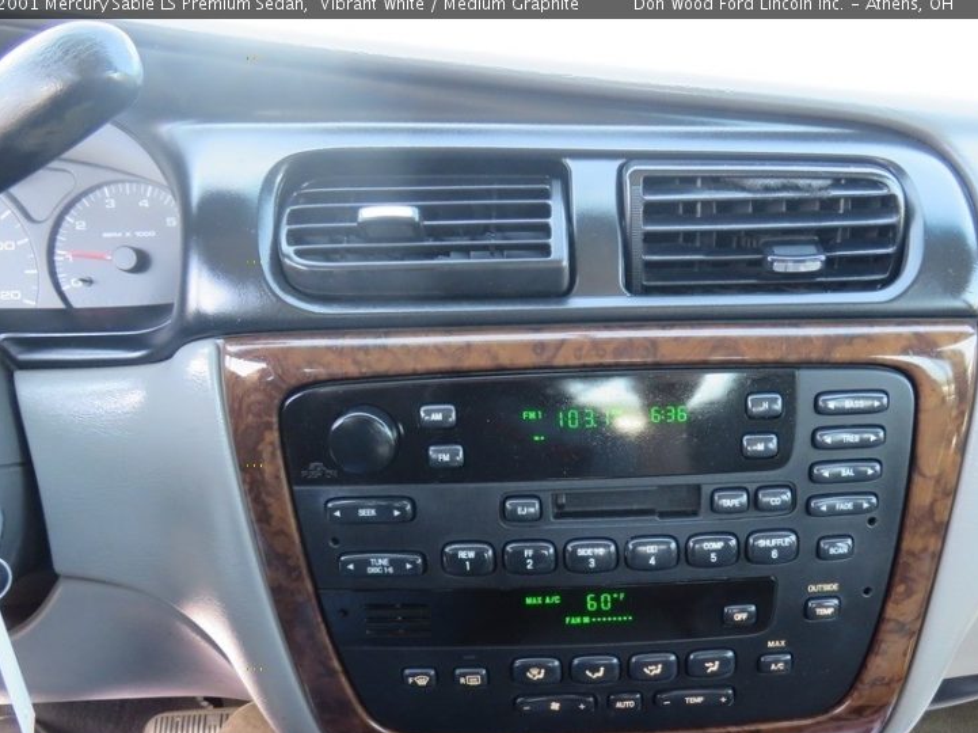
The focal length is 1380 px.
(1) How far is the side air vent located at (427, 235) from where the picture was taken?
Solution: 60.8 cm
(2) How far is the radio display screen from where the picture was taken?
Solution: 63.4 cm
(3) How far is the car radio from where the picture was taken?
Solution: 65.1 cm
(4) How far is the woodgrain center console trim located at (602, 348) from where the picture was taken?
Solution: 62.2 cm
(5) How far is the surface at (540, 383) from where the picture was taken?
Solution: 62.8 cm
